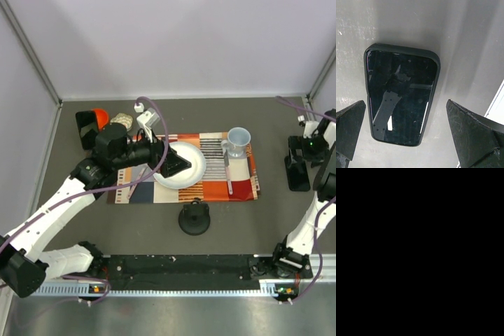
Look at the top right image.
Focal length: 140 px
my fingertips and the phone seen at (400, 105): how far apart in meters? 0.015
